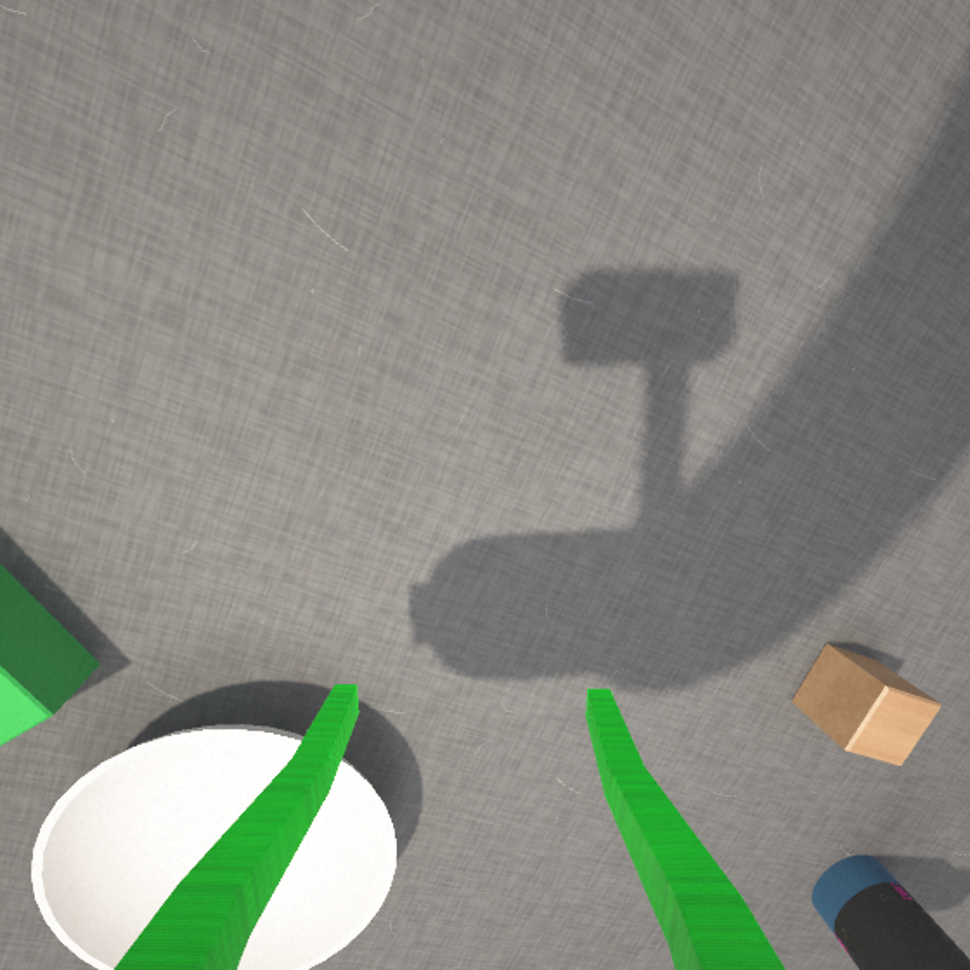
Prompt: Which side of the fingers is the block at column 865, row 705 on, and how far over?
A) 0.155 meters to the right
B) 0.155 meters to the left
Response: A

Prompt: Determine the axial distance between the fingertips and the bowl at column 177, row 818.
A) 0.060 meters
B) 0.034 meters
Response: B

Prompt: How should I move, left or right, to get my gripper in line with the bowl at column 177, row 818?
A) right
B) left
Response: B

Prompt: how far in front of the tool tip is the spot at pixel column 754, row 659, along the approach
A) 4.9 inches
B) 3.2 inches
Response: B

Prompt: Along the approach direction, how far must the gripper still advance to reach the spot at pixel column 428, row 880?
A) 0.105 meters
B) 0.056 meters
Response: B

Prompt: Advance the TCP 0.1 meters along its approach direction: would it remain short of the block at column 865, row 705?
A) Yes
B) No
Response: B

